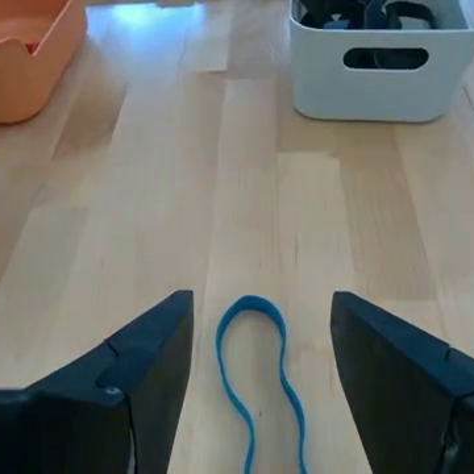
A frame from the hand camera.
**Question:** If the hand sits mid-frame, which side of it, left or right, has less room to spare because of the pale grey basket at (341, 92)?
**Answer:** Right.

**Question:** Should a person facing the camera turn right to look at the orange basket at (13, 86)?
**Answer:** Yes.

